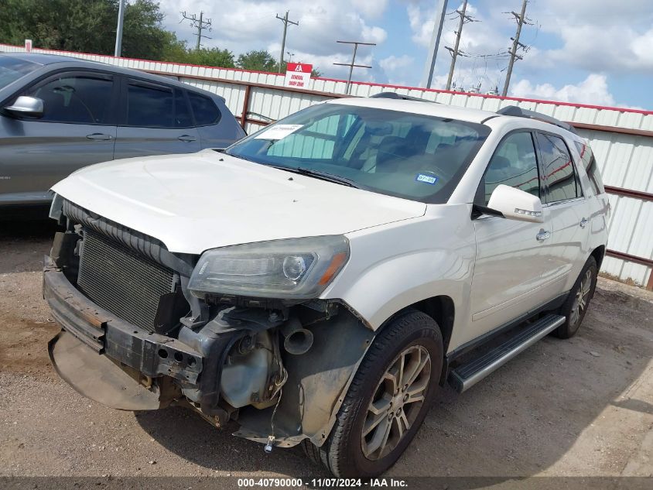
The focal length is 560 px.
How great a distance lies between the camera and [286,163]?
3.52m

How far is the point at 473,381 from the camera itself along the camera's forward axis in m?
3.37

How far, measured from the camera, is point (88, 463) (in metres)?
2.65

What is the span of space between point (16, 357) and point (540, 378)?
382 centimetres

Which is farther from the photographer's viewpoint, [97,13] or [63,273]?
[97,13]

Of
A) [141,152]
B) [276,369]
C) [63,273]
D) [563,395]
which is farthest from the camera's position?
[141,152]

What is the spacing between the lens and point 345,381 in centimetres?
238

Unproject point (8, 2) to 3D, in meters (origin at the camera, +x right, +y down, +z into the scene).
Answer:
(-22.39, -17.03, 39.64)

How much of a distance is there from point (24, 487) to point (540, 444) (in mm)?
2886

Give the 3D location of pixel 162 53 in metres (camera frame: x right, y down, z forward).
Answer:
(-14.66, -17.19, 50.52)

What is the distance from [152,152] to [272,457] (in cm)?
404

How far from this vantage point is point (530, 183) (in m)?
3.88

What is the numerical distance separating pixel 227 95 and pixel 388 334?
42.3ft

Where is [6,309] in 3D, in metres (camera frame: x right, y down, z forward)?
(-2.30, 0.46, 4.05)

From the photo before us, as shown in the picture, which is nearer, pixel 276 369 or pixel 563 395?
pixel 276 369

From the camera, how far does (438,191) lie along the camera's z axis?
3067mm

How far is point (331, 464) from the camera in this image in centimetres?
257

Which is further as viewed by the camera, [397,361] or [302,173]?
[302,173]

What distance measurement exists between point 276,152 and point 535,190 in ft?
5.96

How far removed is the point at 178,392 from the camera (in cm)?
244

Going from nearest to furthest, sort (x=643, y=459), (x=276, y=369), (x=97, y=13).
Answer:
1. (x=276, y=369)
2. (x=643, y=459)
3. (x=97, y=13)

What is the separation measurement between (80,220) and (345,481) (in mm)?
1828

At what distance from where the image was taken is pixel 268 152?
3748 millimetres
